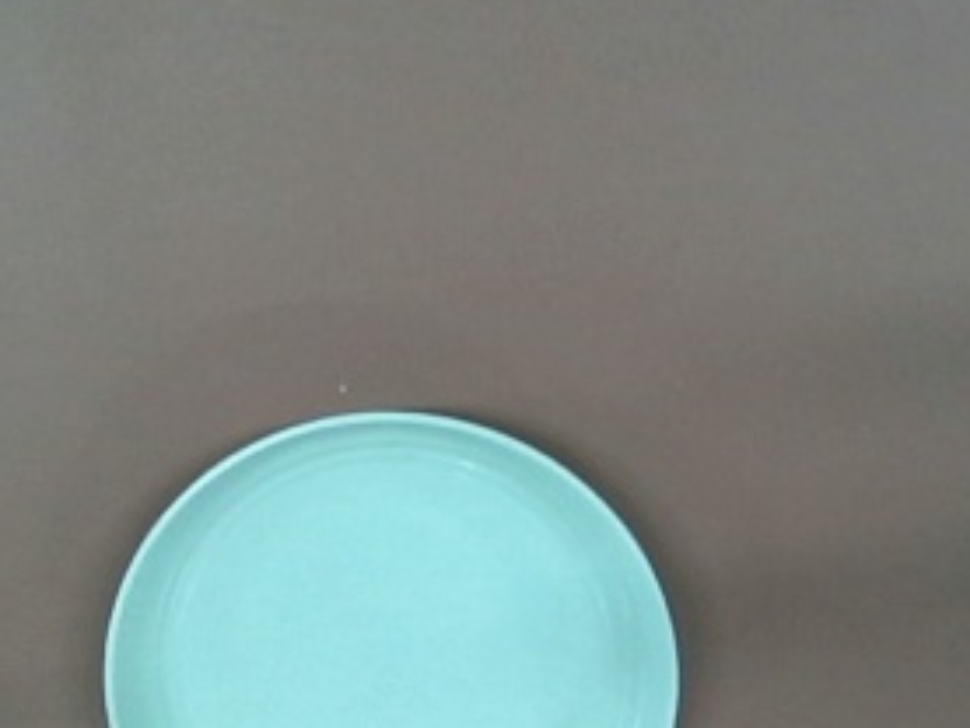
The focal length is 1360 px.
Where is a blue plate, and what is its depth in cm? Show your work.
Pixel: (390, 642)
Endpoints: (106, 679), (677, 679)
Apparent span = 677 − 106 = 571 px
Physical span ≈ 19.8 cm
Distance = focal length × physical span ÷ apparent span = 1360 × 19.8 ÷ 571 = 47.2 cm
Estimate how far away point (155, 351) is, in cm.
46.2
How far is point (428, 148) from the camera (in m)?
0.44
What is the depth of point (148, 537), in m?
0.45
